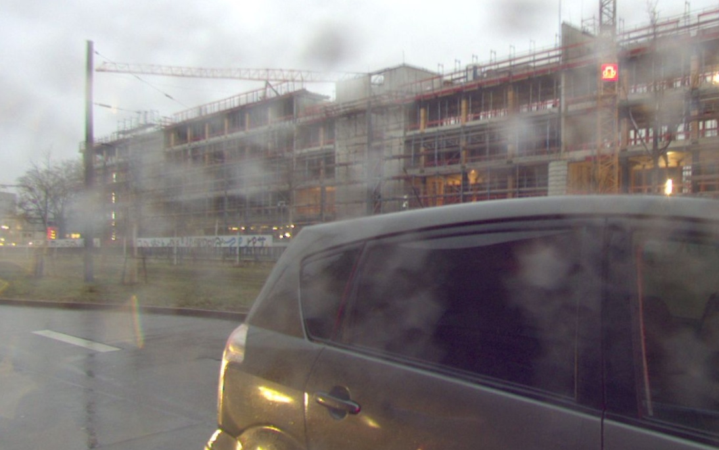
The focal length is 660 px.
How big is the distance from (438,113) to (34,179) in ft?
145

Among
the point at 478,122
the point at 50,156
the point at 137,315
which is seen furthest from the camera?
the point at 478,122

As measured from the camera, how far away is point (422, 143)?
6377 cm

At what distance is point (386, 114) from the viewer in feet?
223

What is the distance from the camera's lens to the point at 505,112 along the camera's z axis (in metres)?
56.2

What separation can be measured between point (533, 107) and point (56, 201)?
3651 cm

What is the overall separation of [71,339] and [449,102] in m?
56.2

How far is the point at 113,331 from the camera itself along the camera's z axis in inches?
455

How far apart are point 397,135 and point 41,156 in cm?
3901

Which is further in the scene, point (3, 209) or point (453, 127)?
point (453, 127)

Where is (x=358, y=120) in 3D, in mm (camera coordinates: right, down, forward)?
(200, -10915, 71504)

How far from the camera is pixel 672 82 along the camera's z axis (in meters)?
9.56

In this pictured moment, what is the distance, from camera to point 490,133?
58.8 m

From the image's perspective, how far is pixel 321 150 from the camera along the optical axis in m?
76.5

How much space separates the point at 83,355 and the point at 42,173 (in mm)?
25763

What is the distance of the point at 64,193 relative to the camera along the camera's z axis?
33.4 m

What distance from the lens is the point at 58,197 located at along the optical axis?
33176mm

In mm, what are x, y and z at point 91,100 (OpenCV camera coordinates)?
(-10903, -5026, 29249)

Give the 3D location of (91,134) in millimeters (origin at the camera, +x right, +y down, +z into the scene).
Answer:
(-10884, -3635, 29153)

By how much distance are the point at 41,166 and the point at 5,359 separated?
25782 mm

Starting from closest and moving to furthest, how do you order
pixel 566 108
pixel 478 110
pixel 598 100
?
pixel 598 100
pixel 566 108
pixel 478 110

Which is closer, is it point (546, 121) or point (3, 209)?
point (3, 209)

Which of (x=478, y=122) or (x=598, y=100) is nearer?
(x=598, y=100)
